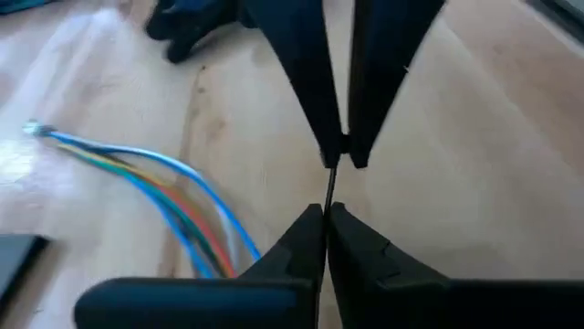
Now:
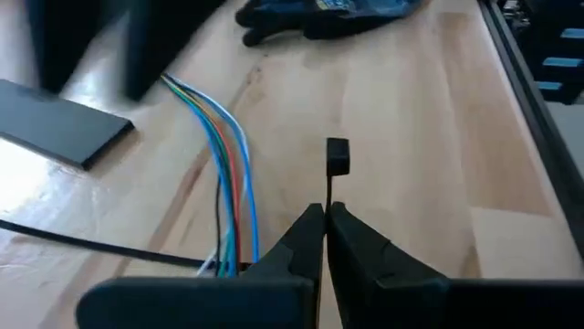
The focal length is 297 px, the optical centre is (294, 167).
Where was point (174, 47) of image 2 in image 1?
moved
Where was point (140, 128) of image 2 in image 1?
[61, 238]
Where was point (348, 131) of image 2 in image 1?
hidden
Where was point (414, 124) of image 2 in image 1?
[439, 93]
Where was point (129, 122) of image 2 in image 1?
[37, 238]
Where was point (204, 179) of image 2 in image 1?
hidden
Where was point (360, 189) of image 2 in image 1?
[422, 218]
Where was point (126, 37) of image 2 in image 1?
moved
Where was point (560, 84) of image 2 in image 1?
out of view
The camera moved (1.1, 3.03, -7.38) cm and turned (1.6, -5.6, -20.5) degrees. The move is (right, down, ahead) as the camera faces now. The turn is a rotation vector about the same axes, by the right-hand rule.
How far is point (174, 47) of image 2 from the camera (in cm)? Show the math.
Same point in image 1: it moved, so can't triangulate
Estimated depth ≈ 10.4 cm
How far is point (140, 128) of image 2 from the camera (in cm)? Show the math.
Same point in image 1: (61, 238)
Lens distortion: small
Without the rotation = (61, 238) rotated by (-1.6, 5.6, 20.5) degrees = (93, 166)
Parallax in x = 93 - 140 = -47 px
Pixels from centre = 93 - 294 = -201 px
Depth = (focal length * move right - pixels from centre * move ahead) / parallax = (297 * 1.1 - (-201) * (-7.38)) / (-47) = (326.7 - 1483.38) / (-47) = -1156.68 / (-47) = 24.6 cm
